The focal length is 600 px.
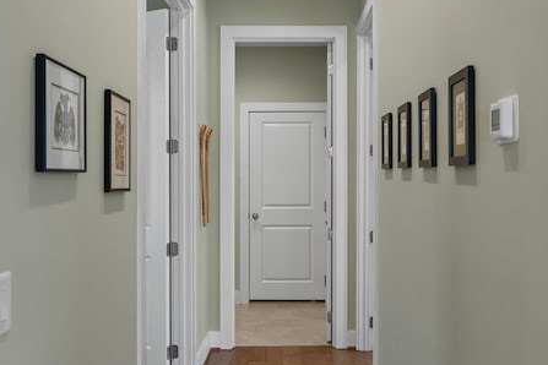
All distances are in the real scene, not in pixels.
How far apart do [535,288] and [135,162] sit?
1.47m

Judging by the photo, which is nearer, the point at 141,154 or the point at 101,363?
the point at 101,363

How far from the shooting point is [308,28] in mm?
4409

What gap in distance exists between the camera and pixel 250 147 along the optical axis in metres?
6.26

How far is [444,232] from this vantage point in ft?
6.97

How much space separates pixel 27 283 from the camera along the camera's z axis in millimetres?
1359

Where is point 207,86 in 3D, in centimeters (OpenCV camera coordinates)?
(-48, -70, 436)

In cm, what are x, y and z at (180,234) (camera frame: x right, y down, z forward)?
(-56, 31, 363)

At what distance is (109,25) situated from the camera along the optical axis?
1957mm

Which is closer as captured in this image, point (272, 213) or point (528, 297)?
point (528, 297)

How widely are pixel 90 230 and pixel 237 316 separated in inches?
159

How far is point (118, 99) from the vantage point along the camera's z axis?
203cm

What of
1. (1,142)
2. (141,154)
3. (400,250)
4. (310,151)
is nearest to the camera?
(1,142)

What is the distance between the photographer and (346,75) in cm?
439

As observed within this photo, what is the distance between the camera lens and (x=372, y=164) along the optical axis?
431 centimetres

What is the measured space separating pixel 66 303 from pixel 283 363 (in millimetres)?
2784

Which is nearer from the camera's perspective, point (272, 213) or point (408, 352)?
point (408, 352)

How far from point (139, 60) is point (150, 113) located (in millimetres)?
1320

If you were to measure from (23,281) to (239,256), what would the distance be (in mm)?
5018

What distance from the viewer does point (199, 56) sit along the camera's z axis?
13.1 ft

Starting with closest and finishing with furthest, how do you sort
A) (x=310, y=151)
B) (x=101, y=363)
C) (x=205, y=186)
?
(x=101, y=363)
(x=205, y=186)
(x=310, y=151)

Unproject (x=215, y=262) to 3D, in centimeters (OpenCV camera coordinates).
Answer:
(-43, 59, 445)

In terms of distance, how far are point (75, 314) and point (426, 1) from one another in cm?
171
